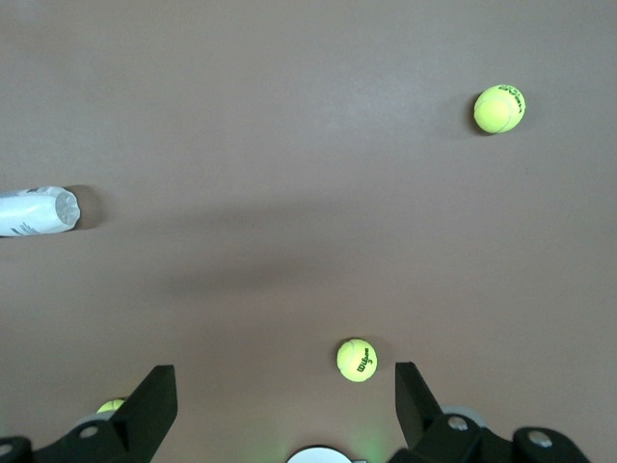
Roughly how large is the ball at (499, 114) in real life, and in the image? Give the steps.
True size ≈ 6.5 cm
Opposite edges: (499, 85), (499, 132)
Size in the image = 132 - 85 = 47 px
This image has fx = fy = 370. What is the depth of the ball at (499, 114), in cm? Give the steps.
Depth = focal length × true size / size in the image = 370 × 6.5 / 47 = 51.2 cm
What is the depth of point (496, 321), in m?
0.649
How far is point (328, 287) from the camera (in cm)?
64.6
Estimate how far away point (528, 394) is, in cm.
67.9
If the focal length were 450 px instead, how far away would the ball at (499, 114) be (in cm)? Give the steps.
Depth = focal length × true size / size in the image = 450 × 6.5 / 47 = 62.2 cm
